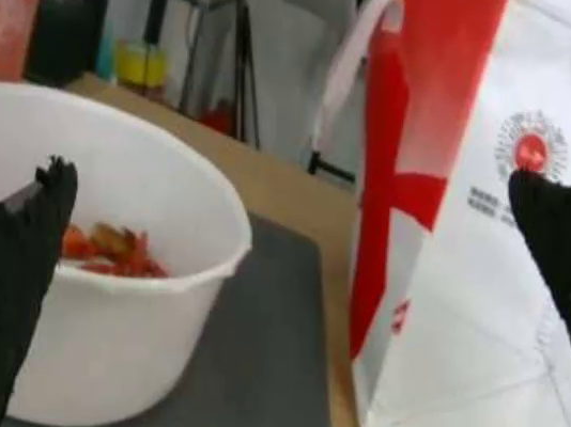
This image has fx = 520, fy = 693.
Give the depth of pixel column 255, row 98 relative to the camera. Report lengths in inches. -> Pixel column 255, row 98 sits about 115.7 in away.
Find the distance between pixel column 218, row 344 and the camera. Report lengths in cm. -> Somewhere near 44.3 cm.
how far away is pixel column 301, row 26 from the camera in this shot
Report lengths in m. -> Around 2.821 m.
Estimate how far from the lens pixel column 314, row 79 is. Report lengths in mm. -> Looks like 2902 mm.
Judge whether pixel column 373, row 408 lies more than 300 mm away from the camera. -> yes
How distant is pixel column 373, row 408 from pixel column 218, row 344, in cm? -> 13.3 cm or so.
